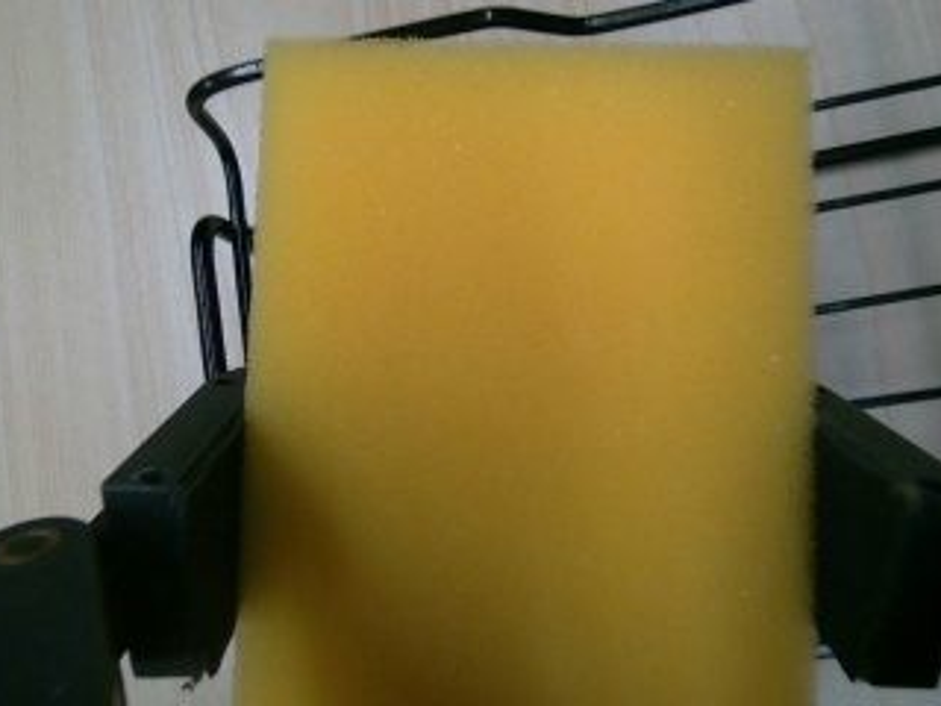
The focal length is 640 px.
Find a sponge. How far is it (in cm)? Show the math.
Position in the image: (527, 295)
Opposite edges: (248, 373), (810, 373)
Apparent size = 810 − 248 = 562 px
True size ≈ 6.5 cm
Distance = focal length × true size ÷ apparent size = 640 × 6.5 ÷ 562 = 7.4 cm
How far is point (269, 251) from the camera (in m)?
0.073
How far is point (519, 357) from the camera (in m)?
0.071
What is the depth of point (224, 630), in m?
0.073
